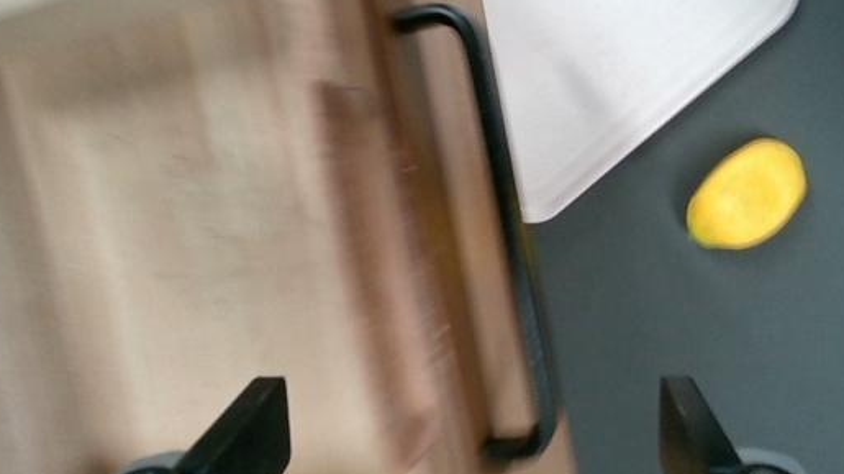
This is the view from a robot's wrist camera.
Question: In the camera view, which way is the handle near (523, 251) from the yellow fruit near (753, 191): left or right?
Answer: Left

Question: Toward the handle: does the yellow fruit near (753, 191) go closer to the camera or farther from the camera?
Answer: Closer

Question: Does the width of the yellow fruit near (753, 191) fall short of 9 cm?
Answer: Yes

